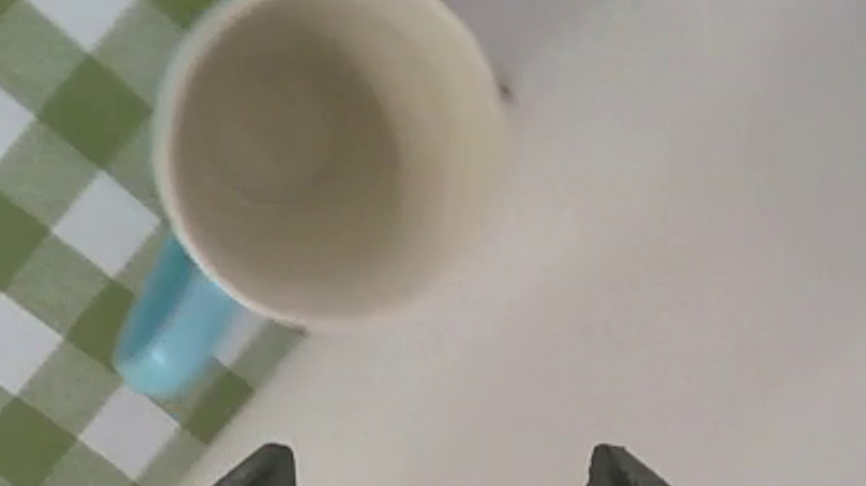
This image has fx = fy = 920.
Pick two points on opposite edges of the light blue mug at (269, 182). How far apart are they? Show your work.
True size ≈ 8.1 cm
Edge pixels: (152, 164), (486, 216)
Size in the image = sqrt((486 - 152)^2 + (216 - 164)^2) = 338 px
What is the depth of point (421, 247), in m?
0.242
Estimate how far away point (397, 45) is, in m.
0.237
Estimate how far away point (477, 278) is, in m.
0.347
